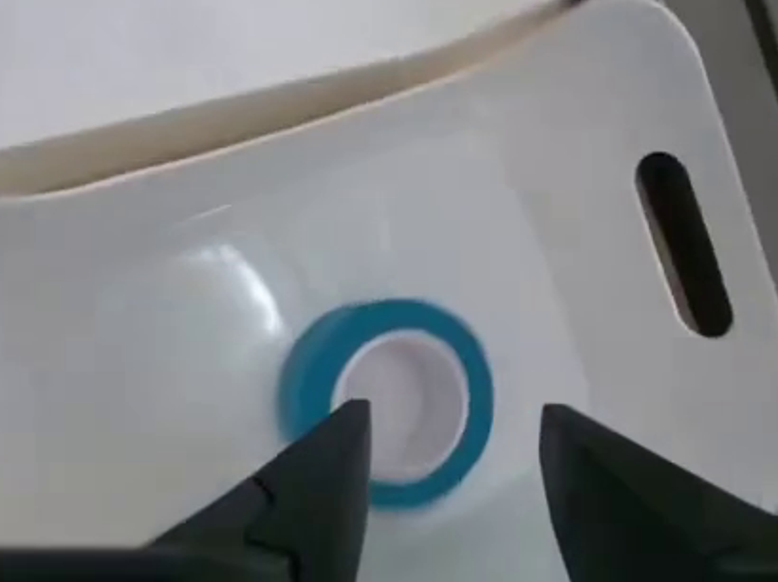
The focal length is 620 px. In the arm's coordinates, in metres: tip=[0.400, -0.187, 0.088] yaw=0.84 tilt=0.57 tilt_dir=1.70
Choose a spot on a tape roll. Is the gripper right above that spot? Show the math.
Tape roll: pixel (384, 402)
Spot straight below the gripper: (318, 397)
Offset right in the image ≈ 0.013 m
Offset up in the image ≈ -0.001 m
Image right, in the arm's axes = (cos(yaw), sin(yaw)) = (cos(0.84), sin(0.84)) = (0.667, 0.745)
Image up, in the arm's axes = (-sin(yaw), cos(yaw)) = (-0.745, 0.667)
Move = offset right · image right + offset up · image up = 0.013 · (0.667, 0.745) + (-0.001) · (-0.745, 0.667) = (0.009, 0.009) m
Goal = tip + move = (0.400, -0.187) + (0.009, 0.009) = (0.409, -0.178) m
Distance to move = √(0.009² + 0.009²) = 0.013 m
Lined up (within 0.02 m)? 0.013 < 0.02, so yes
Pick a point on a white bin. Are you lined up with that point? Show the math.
White bin: pixel (40, 338)
Spot straight below the gripper: (318, 397)
Offset right in the image ≈ -0.077 m
Offset up in the image ≈ 0.017 m
Image right, in the arm's axes = (cos(yaw), sin(yaw)) = (cos(0.84), sin(0.84)) = (0.667, 0.745)
Image up, in the arm's axes = (-sin(yaw), cos(yaw)) = (-0.745, 0.667)
Move = offset right · image right + offset up · image up = -0.077 · (0.667, 0.745) + 0.017 · (-0.745, 0.667) = (-0.064, -0.046) m
Goal = tip + move = (0.400, -0.187) + (-0.064, -0.046) = (0.336, -0.233) m
Distance to move = √((-0.064)² + (-0.046)²) = 0.079 m
Lined up (within 0.02 m)? 0.079 ≥ 0.02, so no
